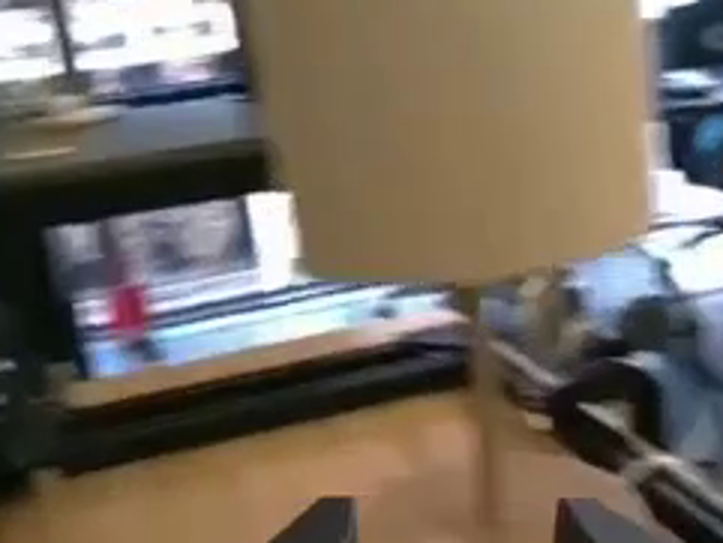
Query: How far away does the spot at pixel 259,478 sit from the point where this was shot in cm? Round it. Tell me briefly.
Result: Around 61 cm.
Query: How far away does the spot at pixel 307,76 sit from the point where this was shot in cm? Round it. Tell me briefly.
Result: Around 36 cm.
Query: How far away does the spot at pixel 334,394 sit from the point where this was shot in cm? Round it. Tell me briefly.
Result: Around 70 cm.
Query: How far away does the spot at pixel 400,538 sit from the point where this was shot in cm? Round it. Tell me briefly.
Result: Around 45 cm.
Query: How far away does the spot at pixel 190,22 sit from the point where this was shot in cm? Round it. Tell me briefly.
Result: Around 334 cm.
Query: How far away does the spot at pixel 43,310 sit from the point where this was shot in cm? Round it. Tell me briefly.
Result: Around 105 cm.
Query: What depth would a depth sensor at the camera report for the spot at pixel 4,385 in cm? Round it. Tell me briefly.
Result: Looks like 63 cm.
